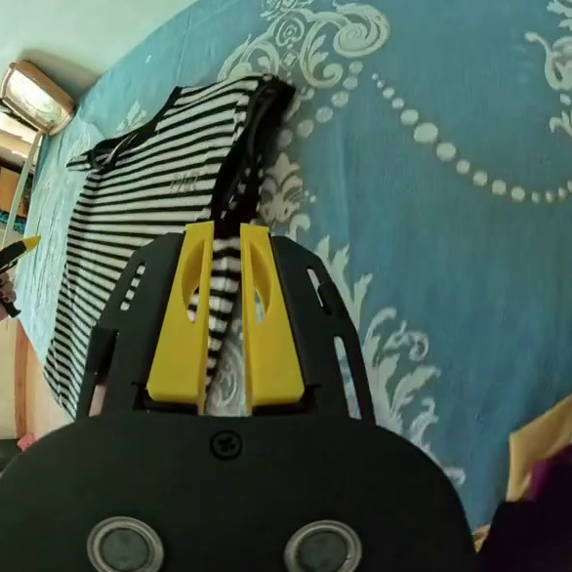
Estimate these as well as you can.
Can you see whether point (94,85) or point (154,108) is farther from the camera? point (94,85)
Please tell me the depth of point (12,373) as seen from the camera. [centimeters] 253.0
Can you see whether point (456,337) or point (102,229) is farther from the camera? point (102,229)
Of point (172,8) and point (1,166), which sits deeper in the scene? point (1,166)
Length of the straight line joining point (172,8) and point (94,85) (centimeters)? 52.8
